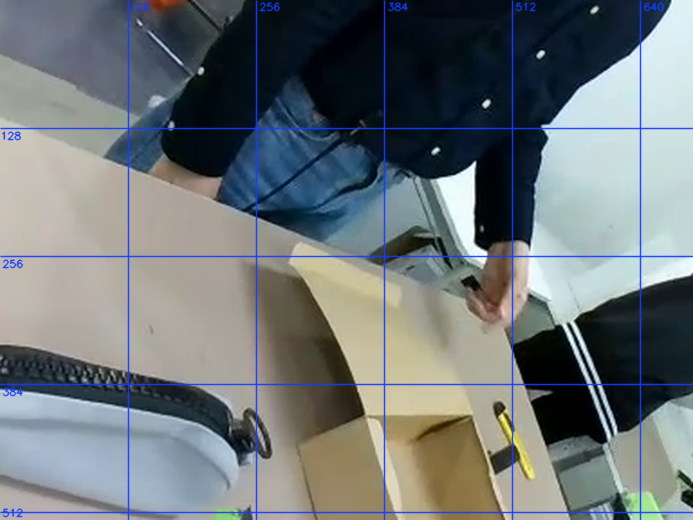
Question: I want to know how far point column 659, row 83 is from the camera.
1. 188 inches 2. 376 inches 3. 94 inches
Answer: 3.

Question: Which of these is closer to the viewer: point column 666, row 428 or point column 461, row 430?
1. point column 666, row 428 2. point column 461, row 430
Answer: 2.

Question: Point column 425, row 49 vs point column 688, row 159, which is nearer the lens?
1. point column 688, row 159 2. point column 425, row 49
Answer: 2.

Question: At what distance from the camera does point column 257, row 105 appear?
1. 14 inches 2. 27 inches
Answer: 2.

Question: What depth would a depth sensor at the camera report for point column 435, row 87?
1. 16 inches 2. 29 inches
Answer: 2.

